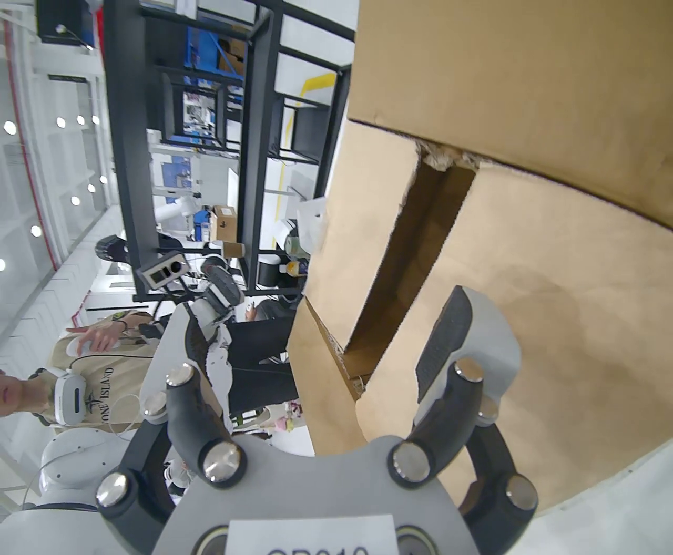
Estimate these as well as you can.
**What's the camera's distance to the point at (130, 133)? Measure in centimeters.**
Depth: 56.4 centimeters.

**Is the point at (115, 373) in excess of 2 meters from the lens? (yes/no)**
No.

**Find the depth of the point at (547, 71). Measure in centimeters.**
That's 9.1 centimeters.

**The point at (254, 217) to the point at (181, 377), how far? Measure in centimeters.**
75.6 centimeters

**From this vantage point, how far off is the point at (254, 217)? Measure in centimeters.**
Around 77.9 centimeters.

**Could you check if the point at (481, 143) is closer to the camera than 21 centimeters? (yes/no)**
Yes.

